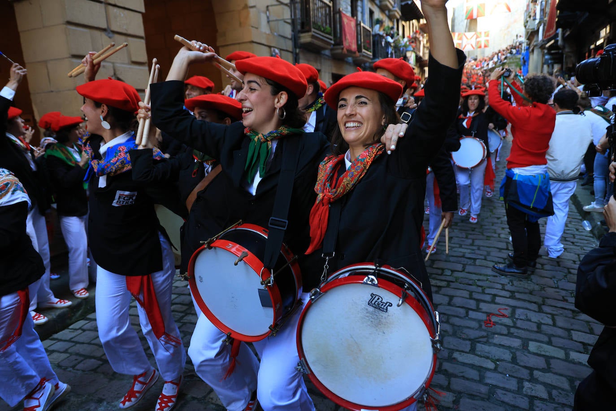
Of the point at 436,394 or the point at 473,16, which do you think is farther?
the point at 473,16

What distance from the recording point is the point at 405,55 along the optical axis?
94.5 feet

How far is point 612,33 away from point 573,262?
1076cm

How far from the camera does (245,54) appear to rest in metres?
4.33

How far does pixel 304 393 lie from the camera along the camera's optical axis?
2.31 m

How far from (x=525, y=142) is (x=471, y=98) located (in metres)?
2.83

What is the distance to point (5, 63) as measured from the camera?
7203 millimetres

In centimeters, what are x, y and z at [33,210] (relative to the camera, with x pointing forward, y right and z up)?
(421, -280, -5)

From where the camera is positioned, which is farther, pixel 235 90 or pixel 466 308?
pixel 235 90

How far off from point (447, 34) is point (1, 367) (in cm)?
306

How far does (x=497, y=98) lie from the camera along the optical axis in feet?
15.4

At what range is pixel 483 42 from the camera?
101ft

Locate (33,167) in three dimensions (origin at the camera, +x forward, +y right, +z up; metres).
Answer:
(4.35, -2.89, 0.40)

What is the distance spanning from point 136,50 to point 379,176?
6.07 metres

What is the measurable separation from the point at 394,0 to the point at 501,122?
22.3 metres

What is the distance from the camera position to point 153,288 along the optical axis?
113 inches

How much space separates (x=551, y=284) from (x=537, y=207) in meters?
0.87

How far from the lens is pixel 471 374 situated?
3029 millimetres

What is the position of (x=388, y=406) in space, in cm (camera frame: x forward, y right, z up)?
(167, 32, -81)

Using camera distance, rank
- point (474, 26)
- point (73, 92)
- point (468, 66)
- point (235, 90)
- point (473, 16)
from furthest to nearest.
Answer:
point (474, 26) → point (473, 16) → point (468, 66) → point (73, 92) → point (235, 90)

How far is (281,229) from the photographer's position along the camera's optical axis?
1.99 m

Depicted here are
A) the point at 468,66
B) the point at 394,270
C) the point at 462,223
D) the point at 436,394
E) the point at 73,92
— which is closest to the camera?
the point at 394,270

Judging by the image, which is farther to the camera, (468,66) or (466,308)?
(468,66)
